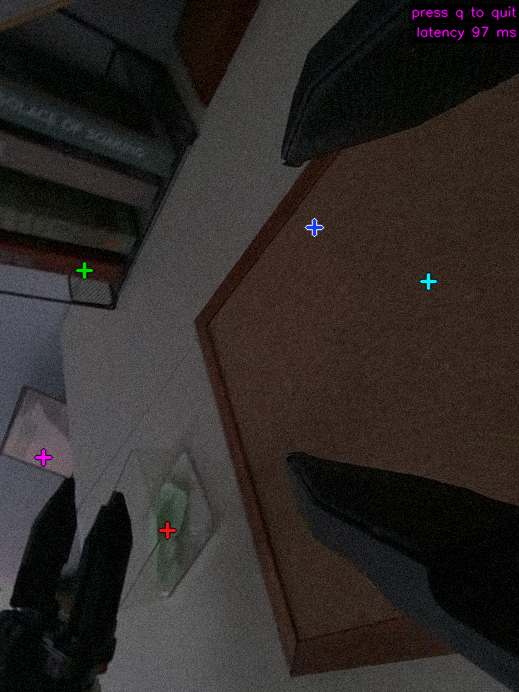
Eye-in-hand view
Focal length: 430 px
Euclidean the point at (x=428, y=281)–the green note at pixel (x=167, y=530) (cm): 32.7
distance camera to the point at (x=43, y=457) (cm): 112.1
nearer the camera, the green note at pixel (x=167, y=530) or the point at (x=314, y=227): point at (x=314, y=227)
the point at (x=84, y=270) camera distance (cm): 58.9
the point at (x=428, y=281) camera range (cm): 22.0
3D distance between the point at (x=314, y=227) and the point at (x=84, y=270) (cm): 40.7
